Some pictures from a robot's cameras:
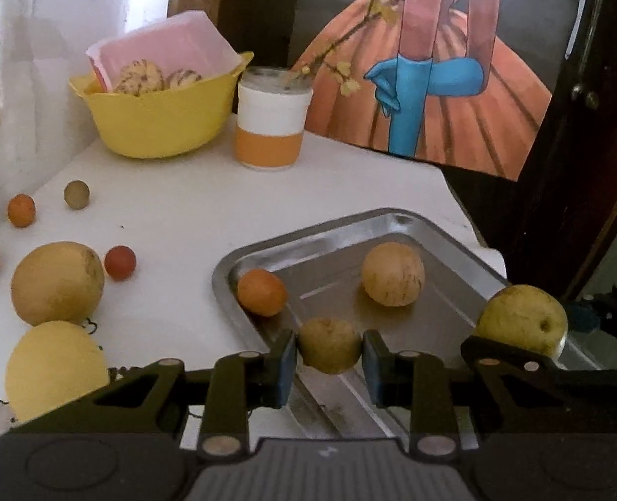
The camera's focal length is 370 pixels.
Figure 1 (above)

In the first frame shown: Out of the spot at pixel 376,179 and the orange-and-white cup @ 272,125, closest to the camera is the orange-and-white cup @ 272,125.
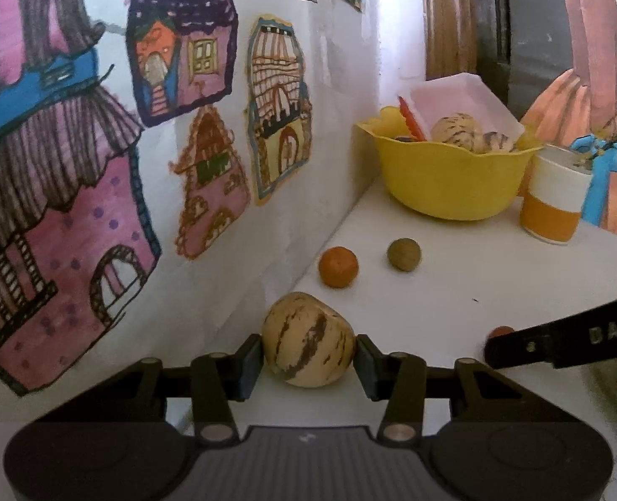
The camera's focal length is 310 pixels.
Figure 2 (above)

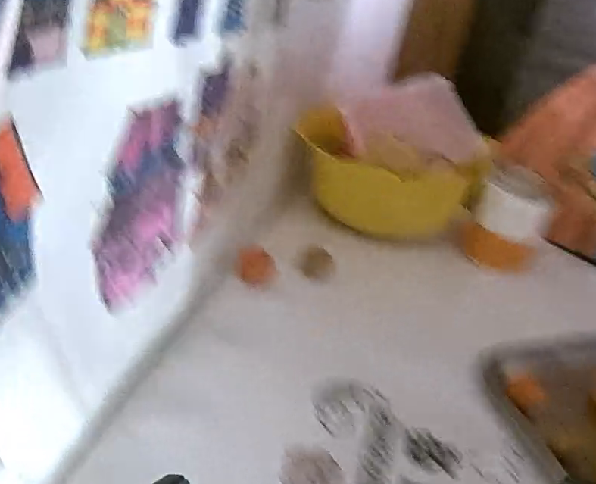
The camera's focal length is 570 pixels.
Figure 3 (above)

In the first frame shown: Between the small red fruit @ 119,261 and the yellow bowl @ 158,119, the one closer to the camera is the small red fruit.
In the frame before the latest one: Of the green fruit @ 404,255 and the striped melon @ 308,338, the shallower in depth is the striped melon.
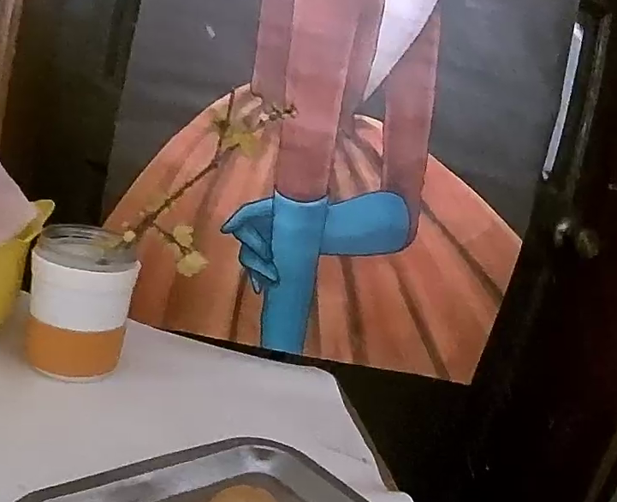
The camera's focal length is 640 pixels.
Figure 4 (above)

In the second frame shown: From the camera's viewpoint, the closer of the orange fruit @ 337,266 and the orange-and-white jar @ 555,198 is the orange fruit.
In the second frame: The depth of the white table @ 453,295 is 22 cm.
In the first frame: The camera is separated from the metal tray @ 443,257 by 30 cm.
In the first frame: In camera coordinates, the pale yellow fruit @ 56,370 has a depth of 13 cm.
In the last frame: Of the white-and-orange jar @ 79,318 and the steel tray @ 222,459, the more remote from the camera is the white-and-orange jar.
